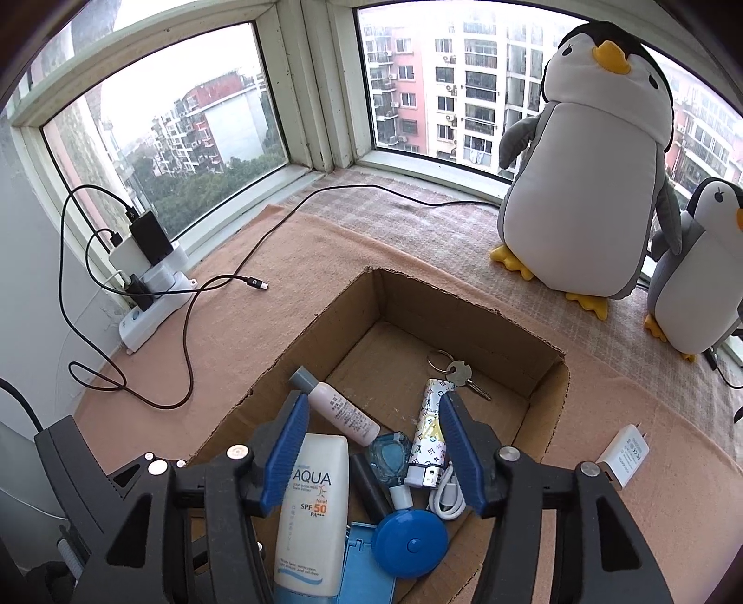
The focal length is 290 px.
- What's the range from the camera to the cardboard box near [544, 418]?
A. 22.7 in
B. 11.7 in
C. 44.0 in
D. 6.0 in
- D. 6.0 in
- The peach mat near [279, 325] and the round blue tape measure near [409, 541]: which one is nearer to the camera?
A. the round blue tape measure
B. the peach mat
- A. the round blue tape measure
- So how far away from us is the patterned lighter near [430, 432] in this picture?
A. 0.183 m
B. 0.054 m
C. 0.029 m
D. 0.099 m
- A. 0.183 m
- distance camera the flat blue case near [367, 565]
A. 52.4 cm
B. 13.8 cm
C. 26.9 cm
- B. 13.8 cm
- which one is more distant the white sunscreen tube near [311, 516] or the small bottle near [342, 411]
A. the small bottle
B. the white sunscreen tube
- A. the small bottle
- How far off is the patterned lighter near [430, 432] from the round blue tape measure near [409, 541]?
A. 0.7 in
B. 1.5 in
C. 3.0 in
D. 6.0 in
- C. 3.0 in
